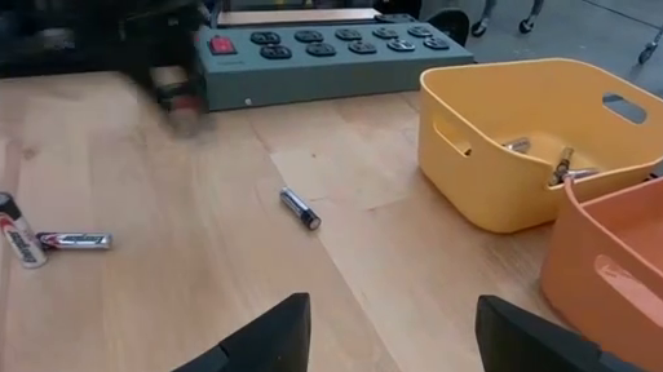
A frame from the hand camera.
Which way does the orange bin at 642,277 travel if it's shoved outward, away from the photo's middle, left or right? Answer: right
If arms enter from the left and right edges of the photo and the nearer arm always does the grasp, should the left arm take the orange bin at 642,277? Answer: no
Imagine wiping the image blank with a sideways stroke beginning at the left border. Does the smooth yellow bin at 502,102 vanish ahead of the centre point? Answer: no
